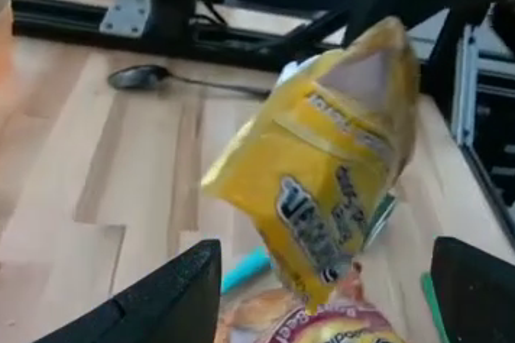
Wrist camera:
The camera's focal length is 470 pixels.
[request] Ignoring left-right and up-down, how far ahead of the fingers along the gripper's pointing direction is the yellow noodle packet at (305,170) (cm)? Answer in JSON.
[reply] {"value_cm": 6.5}
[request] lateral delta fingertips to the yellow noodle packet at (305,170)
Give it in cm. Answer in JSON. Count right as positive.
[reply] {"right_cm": -0.3}
